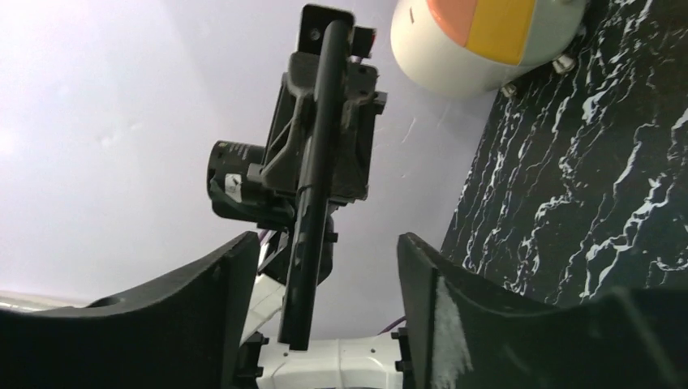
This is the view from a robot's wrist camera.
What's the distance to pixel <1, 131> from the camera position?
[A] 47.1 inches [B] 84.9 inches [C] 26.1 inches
C
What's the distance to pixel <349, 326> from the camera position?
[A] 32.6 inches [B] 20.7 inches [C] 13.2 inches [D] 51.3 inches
A
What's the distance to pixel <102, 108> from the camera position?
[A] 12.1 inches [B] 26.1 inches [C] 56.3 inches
B
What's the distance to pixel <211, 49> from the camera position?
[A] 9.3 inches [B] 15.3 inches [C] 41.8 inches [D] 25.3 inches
D
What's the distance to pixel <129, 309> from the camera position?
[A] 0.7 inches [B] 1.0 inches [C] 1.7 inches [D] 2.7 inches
D
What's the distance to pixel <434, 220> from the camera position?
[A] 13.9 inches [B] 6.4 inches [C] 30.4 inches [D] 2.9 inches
C
